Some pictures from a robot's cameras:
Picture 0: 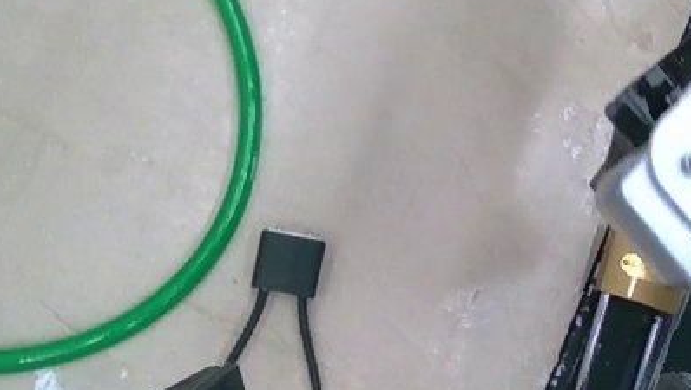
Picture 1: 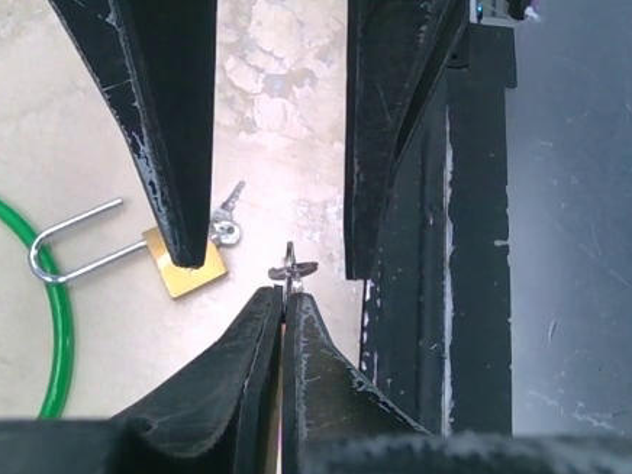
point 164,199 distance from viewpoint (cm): 14
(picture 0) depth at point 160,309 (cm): 39
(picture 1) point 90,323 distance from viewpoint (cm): 46
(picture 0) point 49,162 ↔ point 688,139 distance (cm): 32
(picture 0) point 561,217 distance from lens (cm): 45
